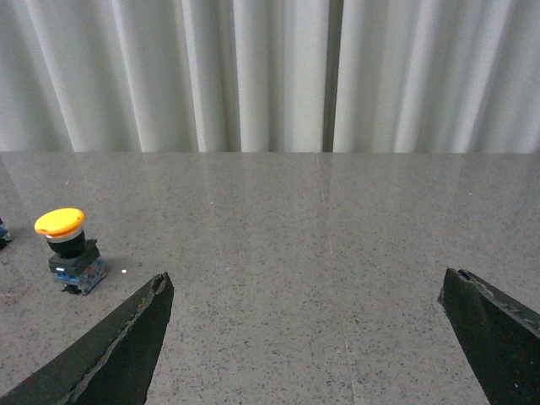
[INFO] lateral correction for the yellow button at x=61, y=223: Left.
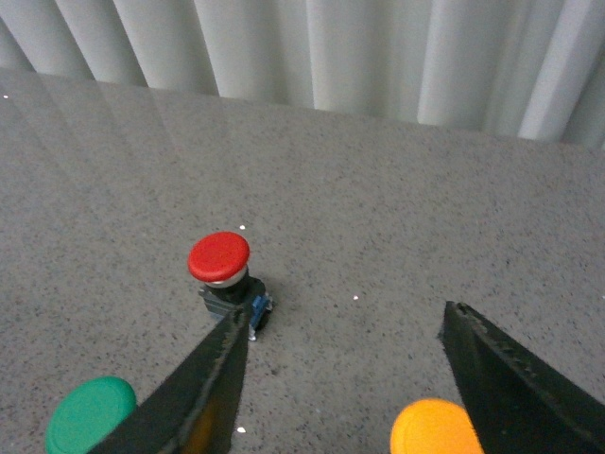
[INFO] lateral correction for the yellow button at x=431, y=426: Right.
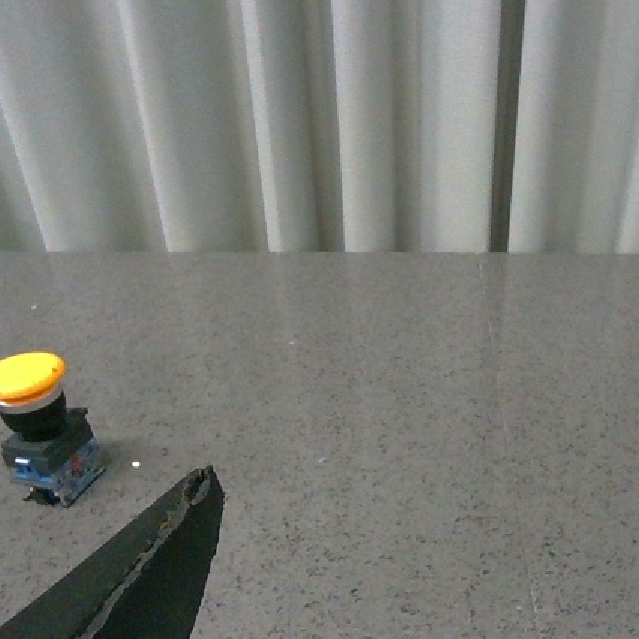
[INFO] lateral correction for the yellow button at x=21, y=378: Left.
